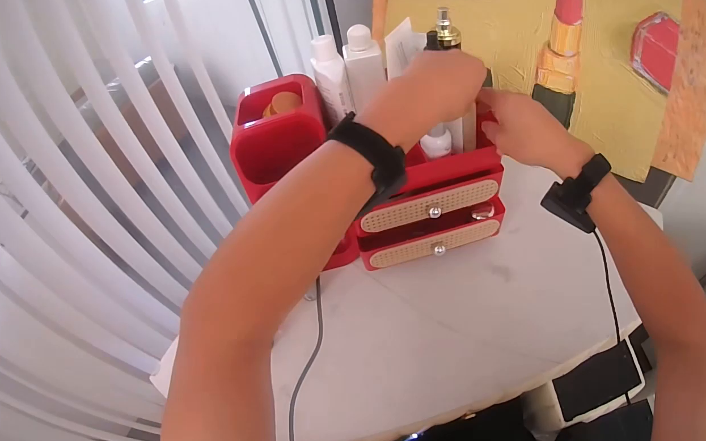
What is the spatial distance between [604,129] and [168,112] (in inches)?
41.14

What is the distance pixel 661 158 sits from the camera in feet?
2.02

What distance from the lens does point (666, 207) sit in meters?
0.77

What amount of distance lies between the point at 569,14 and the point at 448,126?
1.839ft

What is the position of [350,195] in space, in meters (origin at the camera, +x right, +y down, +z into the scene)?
(-0.002, -0.018, 0.253)

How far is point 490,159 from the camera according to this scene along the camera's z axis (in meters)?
0.44

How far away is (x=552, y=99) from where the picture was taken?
2.369ft

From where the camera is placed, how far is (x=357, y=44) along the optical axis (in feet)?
1.35

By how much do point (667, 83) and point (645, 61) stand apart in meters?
0.08

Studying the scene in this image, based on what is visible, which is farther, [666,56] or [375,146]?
[666,56]

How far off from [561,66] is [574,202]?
57.5cm

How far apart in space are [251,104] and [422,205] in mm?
269

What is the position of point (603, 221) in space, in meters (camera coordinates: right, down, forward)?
(0.248, 0.004, 0.280)

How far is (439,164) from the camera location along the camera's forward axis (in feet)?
1.42

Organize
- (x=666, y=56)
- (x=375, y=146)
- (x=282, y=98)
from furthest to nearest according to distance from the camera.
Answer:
1. (x=666, y=56)
2. (x=282, y=98)
3. (x=375, y=146)

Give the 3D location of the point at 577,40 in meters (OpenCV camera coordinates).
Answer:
(0.526, -0.423, 0.611)

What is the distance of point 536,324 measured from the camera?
1.449 feet

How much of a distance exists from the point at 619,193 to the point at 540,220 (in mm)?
268

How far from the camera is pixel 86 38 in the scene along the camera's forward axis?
0.46 m

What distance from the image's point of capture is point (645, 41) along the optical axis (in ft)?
1.66

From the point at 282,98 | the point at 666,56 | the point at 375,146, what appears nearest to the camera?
the point at 375,146
